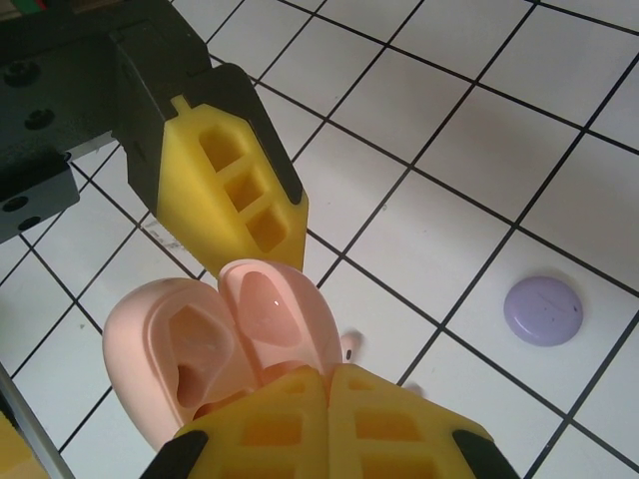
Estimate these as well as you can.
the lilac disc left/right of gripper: right
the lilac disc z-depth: 27 cm
